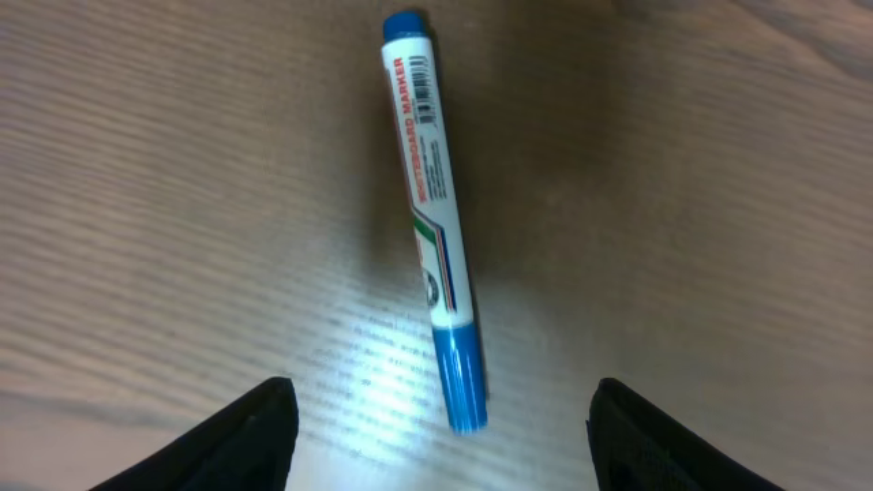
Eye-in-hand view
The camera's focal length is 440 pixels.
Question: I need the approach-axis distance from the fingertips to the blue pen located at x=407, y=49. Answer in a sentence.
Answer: For the fingertips to be even with the blue pen located at x=407, y=49, the arm must advance 7.8 cm.

